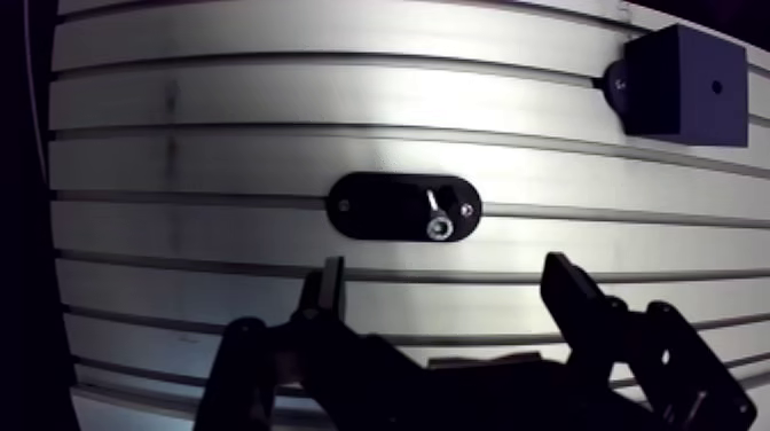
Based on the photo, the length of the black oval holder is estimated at 4.2 inches.
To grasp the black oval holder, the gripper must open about 1.8 inches.
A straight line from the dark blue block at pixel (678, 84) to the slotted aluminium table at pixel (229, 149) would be 12.1 inches long.
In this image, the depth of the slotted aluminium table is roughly 11.6 inches.
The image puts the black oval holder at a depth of 11.2 inches.
